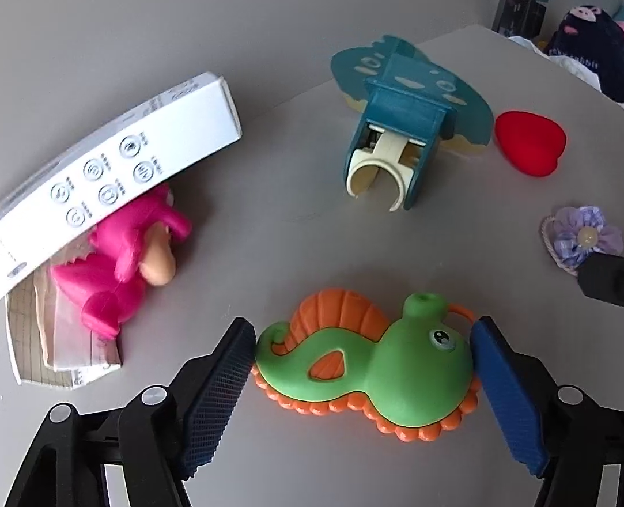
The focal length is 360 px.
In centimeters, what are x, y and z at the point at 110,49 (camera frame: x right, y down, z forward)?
(-9.5, -8.9, 12.2)

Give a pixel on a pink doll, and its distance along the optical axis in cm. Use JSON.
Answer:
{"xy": [125, 255], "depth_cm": 12.2}

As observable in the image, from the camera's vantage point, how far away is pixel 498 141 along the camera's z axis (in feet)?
0.597

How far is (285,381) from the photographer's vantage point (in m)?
0.111

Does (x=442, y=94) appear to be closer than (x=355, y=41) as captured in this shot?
Yes

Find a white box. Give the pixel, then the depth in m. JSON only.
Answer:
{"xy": [102, 179], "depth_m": 0.116}

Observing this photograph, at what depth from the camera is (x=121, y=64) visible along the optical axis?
13.1 cm

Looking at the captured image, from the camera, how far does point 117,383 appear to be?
13.1cm

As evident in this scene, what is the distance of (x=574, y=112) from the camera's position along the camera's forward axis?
21.4 centimetres

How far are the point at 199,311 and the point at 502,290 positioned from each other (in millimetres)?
134

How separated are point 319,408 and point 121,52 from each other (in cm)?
16.8

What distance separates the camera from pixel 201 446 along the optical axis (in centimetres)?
7.3

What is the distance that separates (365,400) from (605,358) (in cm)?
12.0

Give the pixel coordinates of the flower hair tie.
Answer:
(581, 234)

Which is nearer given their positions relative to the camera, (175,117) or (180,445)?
(180,445)

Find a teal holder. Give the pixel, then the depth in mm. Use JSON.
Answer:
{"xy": [398, 133], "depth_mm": 144}

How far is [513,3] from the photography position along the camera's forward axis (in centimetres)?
30.0

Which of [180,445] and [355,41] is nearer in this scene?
[180,445]

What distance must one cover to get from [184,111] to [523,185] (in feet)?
0.580

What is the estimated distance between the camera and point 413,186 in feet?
0.474

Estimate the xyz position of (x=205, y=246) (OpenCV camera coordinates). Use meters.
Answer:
(-0.051, -0.003, 0.164)
